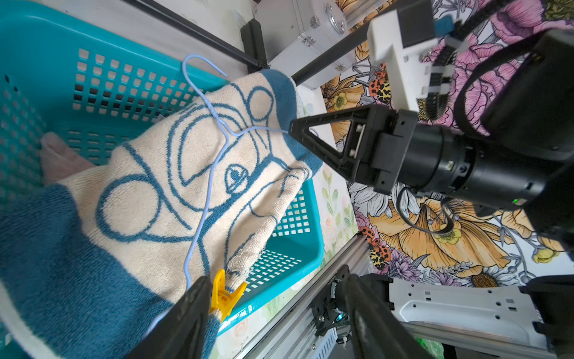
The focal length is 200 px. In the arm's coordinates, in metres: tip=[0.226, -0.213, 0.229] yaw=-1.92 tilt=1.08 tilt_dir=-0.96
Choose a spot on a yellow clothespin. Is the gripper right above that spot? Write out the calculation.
Yellow clothespin: at (224, 295)
Spot straight below the gripper: (176, 271)
Offset right in the picture ~ 0.042 m
Offset up in the picture ~ -0.021 m
Picture right, in the arm's axes = (cos(yaw), sin(yaw)) = (cos(-1.92), sin(-1.92)) = (-0.342, -0.940)
Picture up, in the arm's axes = (-sin(yaw), cos(yaw)) = (0.940, -0.342)
Move = offset right * picture right + offset up * picture up = 0.042 * (-0.342, -0.940) + (-0.021) * (0.940, -0.342) = (-0.034, -0.032) m
New position = tip + move = (0.226, -0.213) + (-0.034, -0.032) = (0.192, -0.245) m
Distance to move = sqrt((-0.034)**2 + (-0.032)**2) = 0.047 m
Lined up (within 0.02 m)? 0.047 >= 0.02, so no
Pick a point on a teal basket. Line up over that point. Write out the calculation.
Teal basket: at (62, 31)
Spot straight below the gripper: (176, 271)
Offset right in the picture ~ -0.111 m
Offset up in the picture ~ 0.165 m
Picture right, in the arm's axes = (cos(yaw), sin(yaw)) = (cos(-1.92), sin(-1.92)) = (-0.342, -0.940)
Picture up, in the arm's axes = (-sin(yaw), cos(yaw)) = (0.940, -0.342)
Move = offset right * picture right + offset up * picture up = -0.111 * (-0.342, -0.940) + 0.165 * (0.940, -0.342) = (0.193, 0.048) m
New position = tip + move = (0.226, -0.213) + (0.193, 0.048) = (0.419, -0.165) m
Distance to move = sqrt(0.193**2 + 0.048**2) = 0.199 m
Already lined up (within 0.02 m)? 0.199 >= 0.02, so no
